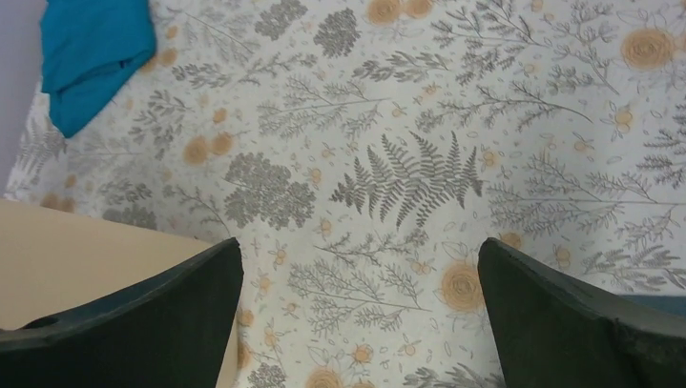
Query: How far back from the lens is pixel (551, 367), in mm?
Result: 89 mm
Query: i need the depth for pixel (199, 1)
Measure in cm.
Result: 59.0 cm
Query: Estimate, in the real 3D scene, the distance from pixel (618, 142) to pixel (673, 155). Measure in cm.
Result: 4.1 cm
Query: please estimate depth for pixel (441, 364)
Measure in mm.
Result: 365 mm
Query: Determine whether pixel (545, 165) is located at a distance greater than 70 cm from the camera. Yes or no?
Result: no
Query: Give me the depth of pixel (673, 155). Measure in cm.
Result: 32.5 cm
